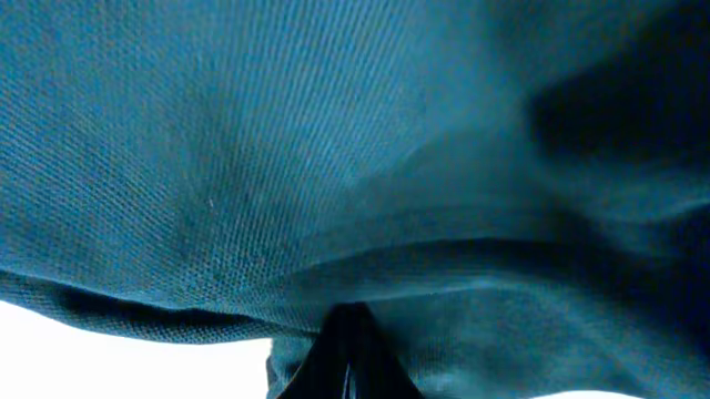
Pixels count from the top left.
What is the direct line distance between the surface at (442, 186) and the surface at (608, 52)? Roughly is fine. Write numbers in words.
Thirty-seven millimetres.
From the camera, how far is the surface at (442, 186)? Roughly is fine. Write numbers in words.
Seventy-six millimetres.
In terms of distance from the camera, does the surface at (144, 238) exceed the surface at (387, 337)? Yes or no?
No.
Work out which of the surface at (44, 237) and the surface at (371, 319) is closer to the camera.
The surface at (44, 237).
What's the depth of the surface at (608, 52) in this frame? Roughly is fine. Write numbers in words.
Sixty-one millimetres.
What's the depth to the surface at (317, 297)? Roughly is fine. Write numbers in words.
Eighty-three millimetres.
